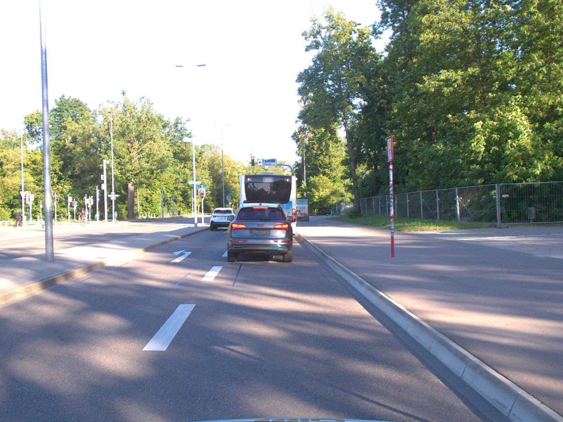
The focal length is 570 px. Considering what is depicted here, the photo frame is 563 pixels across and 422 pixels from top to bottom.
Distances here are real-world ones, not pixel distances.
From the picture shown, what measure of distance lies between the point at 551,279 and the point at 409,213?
102 ft

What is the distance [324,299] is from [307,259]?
7534 mm

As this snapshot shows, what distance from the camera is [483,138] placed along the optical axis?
30.5 m

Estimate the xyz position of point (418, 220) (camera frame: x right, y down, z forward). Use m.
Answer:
(8.10, 0.54, 33.64)

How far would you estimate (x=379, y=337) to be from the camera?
6.96 m

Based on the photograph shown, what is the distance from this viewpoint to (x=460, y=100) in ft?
110

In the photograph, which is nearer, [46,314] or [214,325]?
[214,325]

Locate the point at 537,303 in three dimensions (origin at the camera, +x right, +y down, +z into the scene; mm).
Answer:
(3470, 1194, 7790)

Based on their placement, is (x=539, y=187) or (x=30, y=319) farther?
(x=539, y=187)

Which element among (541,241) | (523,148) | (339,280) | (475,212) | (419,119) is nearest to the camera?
(339,280)

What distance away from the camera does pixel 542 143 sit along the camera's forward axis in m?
30.9

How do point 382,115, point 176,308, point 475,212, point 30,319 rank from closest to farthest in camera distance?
point 30,319, point 176,308, point 475,212, point 382,115

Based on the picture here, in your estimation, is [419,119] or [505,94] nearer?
[505,94]

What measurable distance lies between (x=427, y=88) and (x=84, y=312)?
95.2 feet

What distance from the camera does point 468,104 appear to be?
34814mm

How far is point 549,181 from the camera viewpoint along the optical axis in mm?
26783

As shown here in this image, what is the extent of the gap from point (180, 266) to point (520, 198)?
70.6 feet

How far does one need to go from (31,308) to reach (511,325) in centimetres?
683

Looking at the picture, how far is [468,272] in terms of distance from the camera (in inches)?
451

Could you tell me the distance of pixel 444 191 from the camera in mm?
37036

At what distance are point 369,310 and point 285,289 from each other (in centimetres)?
245

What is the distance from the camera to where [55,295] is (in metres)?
9.79

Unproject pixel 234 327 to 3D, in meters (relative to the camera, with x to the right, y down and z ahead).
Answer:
(-0.61, 1.44, 7.35)
